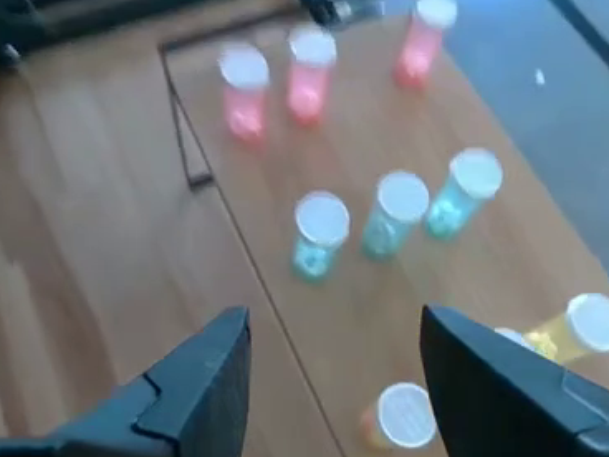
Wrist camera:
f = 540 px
Hey, is the hand aimed at the white cap at (321, 214) to within about 20 mm?

no

Hey, is the hand aimed at the pink bottle at (313, 52) to within about 30 mm?

no

